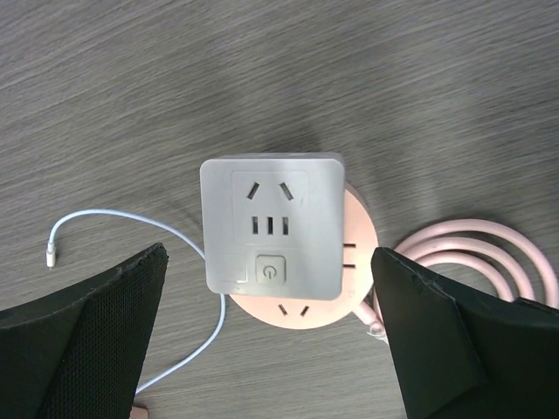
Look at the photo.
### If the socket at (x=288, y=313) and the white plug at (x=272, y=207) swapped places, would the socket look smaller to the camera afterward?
no

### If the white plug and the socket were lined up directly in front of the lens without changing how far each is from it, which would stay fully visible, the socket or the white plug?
the white plug

